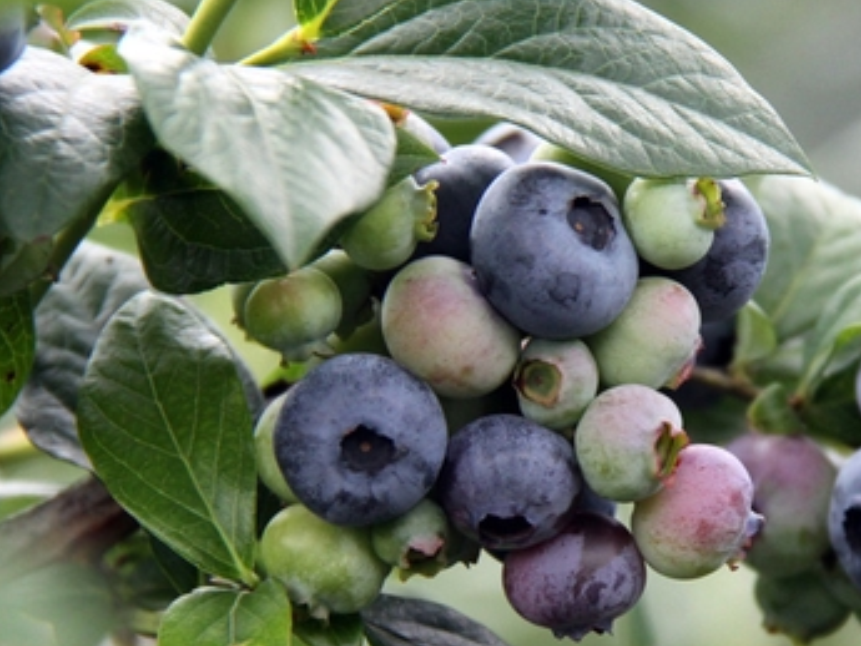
### Compute the norm of the vector from the unripe green berry seen at (x=320, y=562) to the ripe blue blueberry seen at (x=552, y=250). Give it in cm. Answer in a sentence.
The distance is about 3.5 cm.

### At what distance from the camera does the cluster of blueberries seen at (x=507, y=387) appear, in cm? Answer in a sentence.
The camera is 23.6 cm from the cluster of blueberries seen at (x=507, y=387).

### Quick sanity check: the unripe green berry seen at (x=320, y=562) more than 10 cm out from the camera? True or false?
True

### From the camera, how far is the ripe blue blueberry seen at (x=552, y=250), in cm? Tell me briefly.
Close to 22.3 cm.

### I'd like the distance from the camera to the green leaf seen at (x=560, y=71). Give it in cm. Answer in a sentence.
That's 22.9 cm.

### How far into the scene is the point at (x=570, y=535), counting from the camera, in cm? Tell me briefly.
23.5 cm.

### The point at (x=360, y=1) — depth, in cm? Tell me briefly.
Around 23.2 cm.

